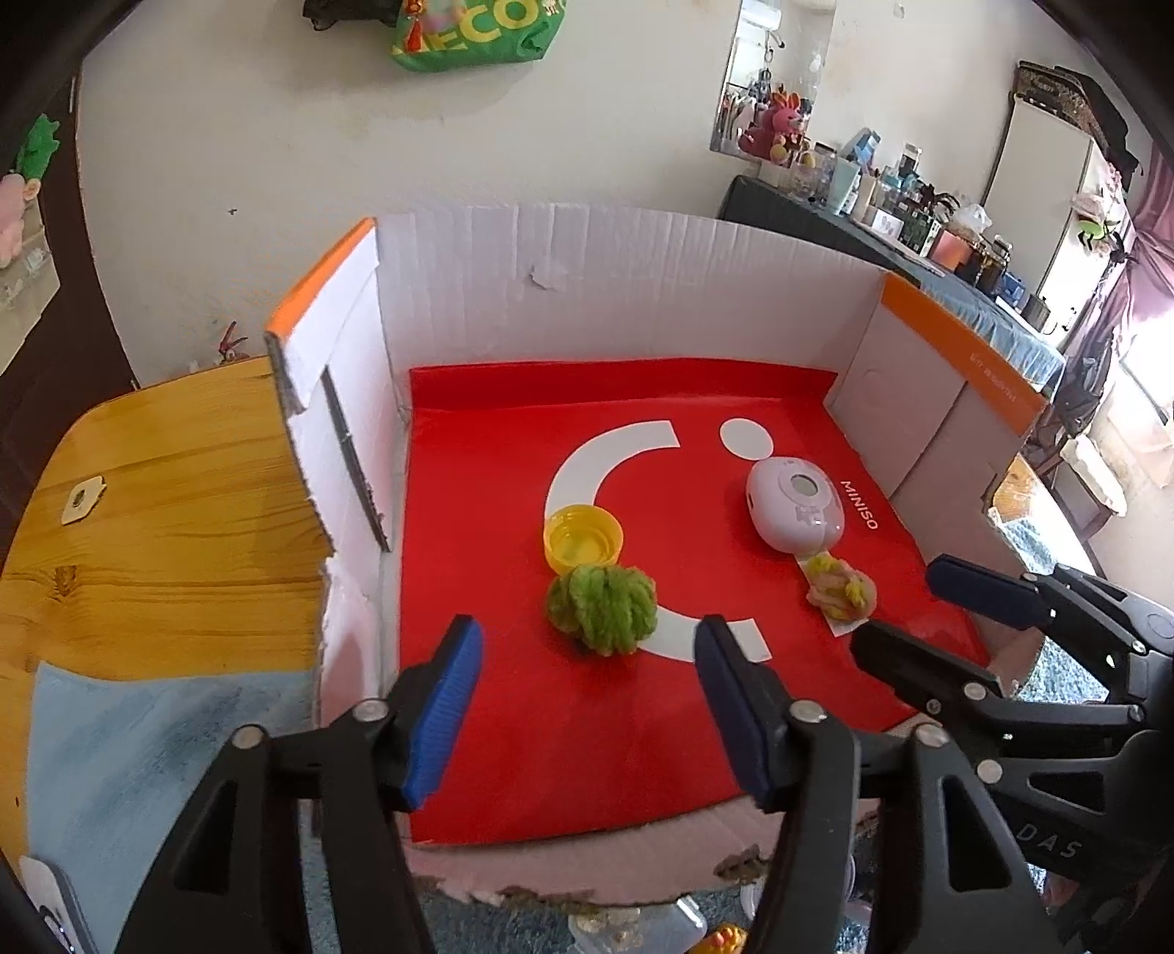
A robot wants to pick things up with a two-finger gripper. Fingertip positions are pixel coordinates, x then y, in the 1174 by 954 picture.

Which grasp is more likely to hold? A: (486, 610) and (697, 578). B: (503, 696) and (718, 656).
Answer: A

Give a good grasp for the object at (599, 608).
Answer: [[519, 625], [679, 605]]

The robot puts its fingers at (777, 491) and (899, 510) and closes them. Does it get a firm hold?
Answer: No

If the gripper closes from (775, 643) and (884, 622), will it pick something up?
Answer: No

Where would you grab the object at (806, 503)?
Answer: [[741, 538], [846, 532]]

